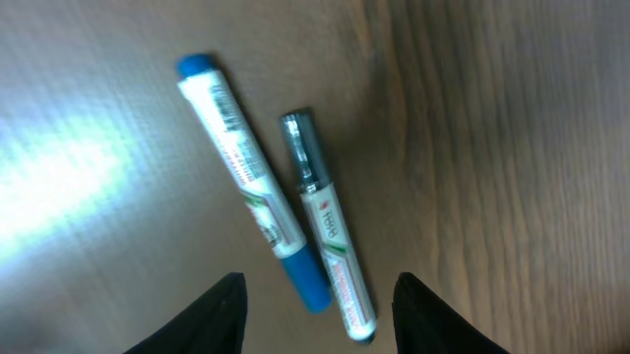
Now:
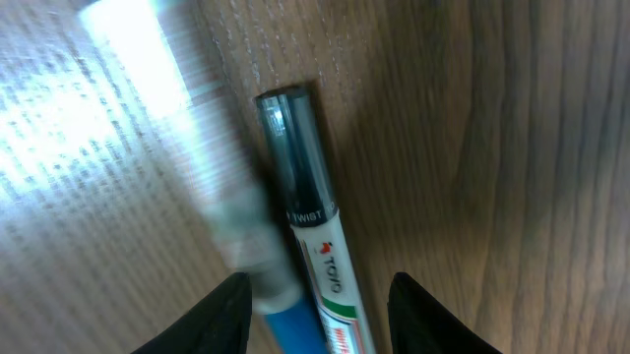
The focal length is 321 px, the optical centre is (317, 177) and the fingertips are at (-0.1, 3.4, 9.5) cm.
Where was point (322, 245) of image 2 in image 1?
[321, 204]
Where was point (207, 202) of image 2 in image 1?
[242, 183]
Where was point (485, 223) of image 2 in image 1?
[431, 189]
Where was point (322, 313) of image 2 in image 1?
[323, 255]
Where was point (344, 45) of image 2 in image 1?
[329, 87]
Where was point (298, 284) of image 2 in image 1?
[304, 236]
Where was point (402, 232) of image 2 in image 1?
[375, 199]
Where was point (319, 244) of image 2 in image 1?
[319, 203]
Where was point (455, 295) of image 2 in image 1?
[418, 247]
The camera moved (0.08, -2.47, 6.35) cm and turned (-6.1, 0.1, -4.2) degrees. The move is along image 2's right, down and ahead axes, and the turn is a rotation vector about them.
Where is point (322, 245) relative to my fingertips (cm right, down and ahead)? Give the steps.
Same point in image 1: (321, 204)
Lens distortion: small
Without the rotation = (321, 204) rotated by (6.1, -0.1, 4.2) degrees = (320, 170)
Shift in y = 170 − 245 = -75 px
Pixels from centre = 170 − 177 = -7 px
Depth = (focal length × move down − pixels from centre × move ahead) / shift = (321 × (-2.47) − (-7) × 6.35) / (-75) = (-792.87 − (-44.45)) / (-75) = -748.42 / (-75) = 10.0 cm
Right of the camera = (x − centre x) × depth / focal length = (322 − 317) × 10.0 / 321 = 0.2 cm
Down from the camera = (y − centre y) × depth / focal length = (245 − 177) × 10.0 / 321 = 2.1 cm
From the fingertips = (right, down, depth) − fingertips = (0.2, 2.1, 10.0) − (-0.1, 3.4, 9.5) = (0.3, -1.3, 0.5) cm
If I closed now, would that point be between the fingertips? maybe
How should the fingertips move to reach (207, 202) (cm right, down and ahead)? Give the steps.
Same point in image 1: (242, 183)
Lens distortion: small
Without the rotation = (242, 183) rotated by (6.1, -0.1, 4.2) degrees = (242, 143)
Shift in y = 143 − 202 = -59 px
Pixels from centre = 143 − 177 = -34 px
Depth = (focal length × move down − pixels from centre × move ahead) / shift = (321 × (-2.47) − (-34) × 6.35) / (-59) = (-792.87 − (-215.9)) / (-59) = -576.97 / (-59) = 9.8 cm
Right of the camera = (x − centre x) × depth / focal length = (207 − 317) × 9.8 / 321 = -3.4 cm
Down from the camera = (y − centre y) × depth / focal length = (202 − 177) × 9.8 / 321 = 0.8 cm
From the fingertips = (right, down, depth) − fingertips = (-3.4, 0.8, 9.8) − (-0.1, 3.4, 9.5) = (-3.3, -2.6, 0.3) cm
If I closed now, would that point be between the fingertips? no
